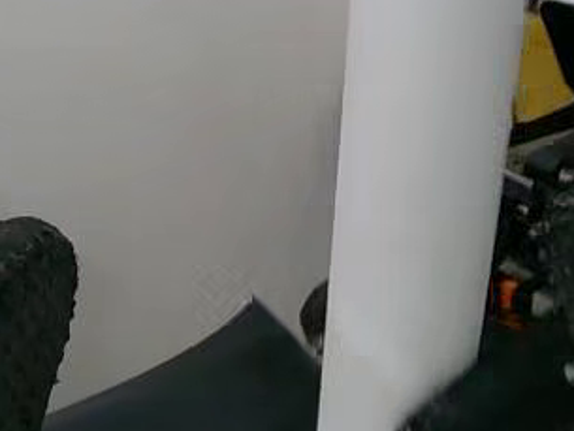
point (462, 416) camera distance	17.4cm
straight-line distance point (2, 332) to point (23, 273)	0.8cm
less depth (point (23, 273) vs point (373, 418))	point (23, 273)
